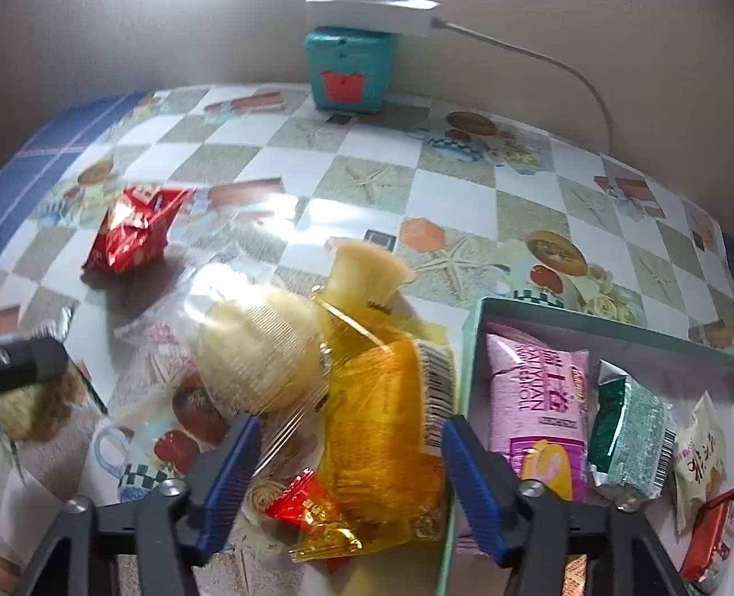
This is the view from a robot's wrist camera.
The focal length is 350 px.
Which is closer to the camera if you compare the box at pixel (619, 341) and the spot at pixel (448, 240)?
box at pixel (619, 341)
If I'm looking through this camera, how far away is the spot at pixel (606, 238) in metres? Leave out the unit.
0.248
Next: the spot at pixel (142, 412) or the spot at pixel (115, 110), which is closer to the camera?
spot at pixel (142, 412)
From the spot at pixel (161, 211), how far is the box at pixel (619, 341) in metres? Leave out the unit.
0.293
